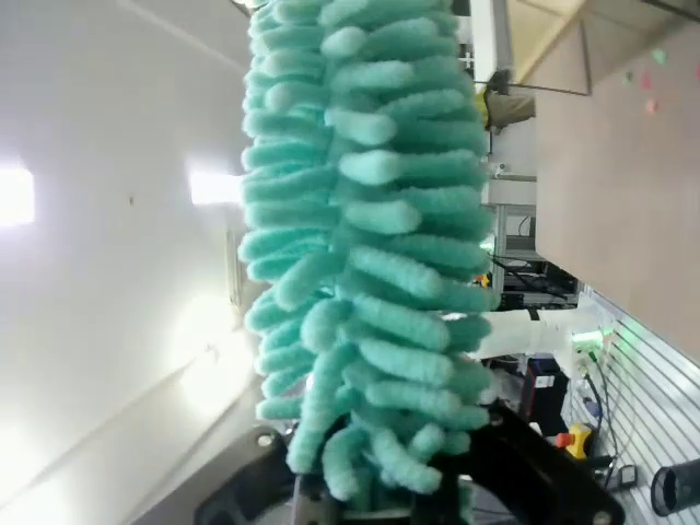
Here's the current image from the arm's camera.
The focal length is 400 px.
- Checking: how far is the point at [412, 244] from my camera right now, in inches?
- About 3.6 in.
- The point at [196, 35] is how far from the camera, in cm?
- 220.2 cm or so.
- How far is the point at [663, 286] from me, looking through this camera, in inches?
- The point at [663, 286] sits about 16.3 in away.
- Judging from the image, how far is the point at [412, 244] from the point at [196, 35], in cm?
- About 285.5 cm.
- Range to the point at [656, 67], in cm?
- Somewhere near 37.1 cm.
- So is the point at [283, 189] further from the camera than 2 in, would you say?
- Yes
